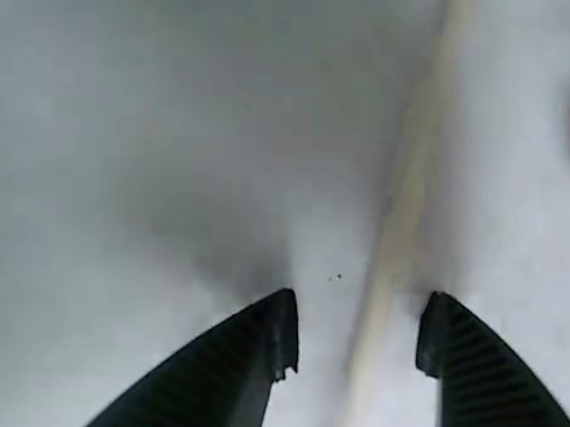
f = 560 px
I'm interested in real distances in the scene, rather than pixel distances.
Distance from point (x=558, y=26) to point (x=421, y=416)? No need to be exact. 105 millimeters
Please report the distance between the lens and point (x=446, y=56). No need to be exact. 130 millimeters
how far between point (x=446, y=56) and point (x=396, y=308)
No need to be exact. 64 millimeters
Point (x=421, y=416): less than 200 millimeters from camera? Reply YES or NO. YES
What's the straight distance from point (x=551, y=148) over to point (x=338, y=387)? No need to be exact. 83 millimeters
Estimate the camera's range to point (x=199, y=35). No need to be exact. 128 millimeters
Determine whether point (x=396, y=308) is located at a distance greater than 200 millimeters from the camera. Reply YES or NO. NO
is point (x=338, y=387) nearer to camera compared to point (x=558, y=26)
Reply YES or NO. NO
